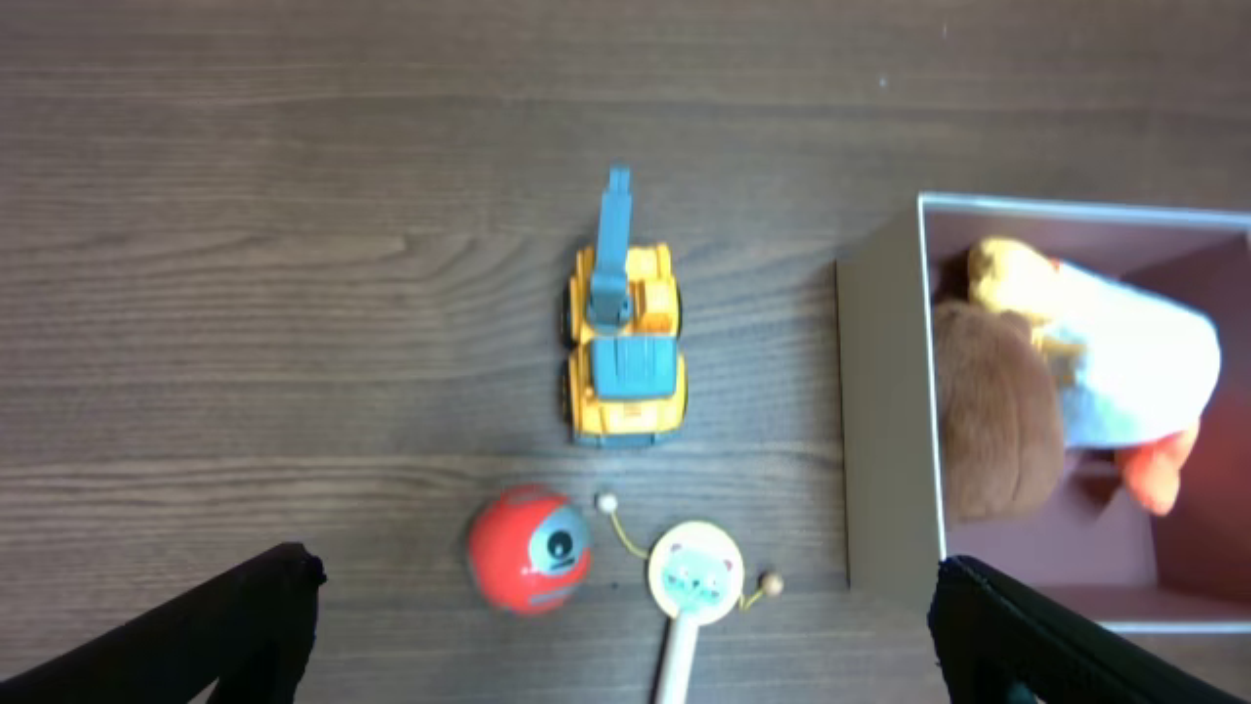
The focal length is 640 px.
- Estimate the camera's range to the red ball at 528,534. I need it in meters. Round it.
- 0.28 m
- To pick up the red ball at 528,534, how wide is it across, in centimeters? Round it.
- 6 cm
